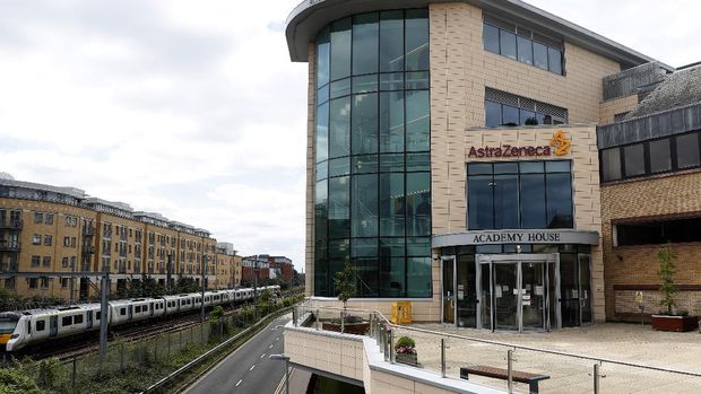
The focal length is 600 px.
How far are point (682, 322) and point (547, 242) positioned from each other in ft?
18.9

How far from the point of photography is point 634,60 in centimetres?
4031

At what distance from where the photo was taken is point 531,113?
113 ft

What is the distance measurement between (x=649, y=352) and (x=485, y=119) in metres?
17.1

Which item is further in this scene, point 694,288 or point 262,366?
point 262,366

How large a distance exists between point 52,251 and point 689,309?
7550 cm

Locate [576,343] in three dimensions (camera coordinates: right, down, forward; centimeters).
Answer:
(738, 481, 1964)

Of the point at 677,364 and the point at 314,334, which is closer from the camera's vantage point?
the point at 677,364

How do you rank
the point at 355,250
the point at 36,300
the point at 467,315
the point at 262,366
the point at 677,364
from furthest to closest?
the point at 36,300, the point at 262,366, the point at 355,250, the point at 467,315, the point at 677,364

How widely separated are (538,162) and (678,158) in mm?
6073

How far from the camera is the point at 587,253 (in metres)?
28.2

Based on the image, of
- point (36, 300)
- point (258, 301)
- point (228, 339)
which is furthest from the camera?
point (258, 301)

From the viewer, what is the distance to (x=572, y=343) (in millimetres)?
19688

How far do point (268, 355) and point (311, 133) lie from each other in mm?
19535

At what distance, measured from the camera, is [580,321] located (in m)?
26.2

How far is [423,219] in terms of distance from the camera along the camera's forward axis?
2986 centimetres

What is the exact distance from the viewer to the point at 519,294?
2427 centimetres

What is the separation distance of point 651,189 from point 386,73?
14.1 metres

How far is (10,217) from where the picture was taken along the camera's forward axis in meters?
75.0

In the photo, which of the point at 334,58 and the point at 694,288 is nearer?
the point at 694,288

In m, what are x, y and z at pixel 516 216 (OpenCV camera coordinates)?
(7.85, 0.91, 28.45)

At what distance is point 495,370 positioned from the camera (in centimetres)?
1011

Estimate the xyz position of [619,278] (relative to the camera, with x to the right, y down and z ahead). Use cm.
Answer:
(1301, 394, 2908)
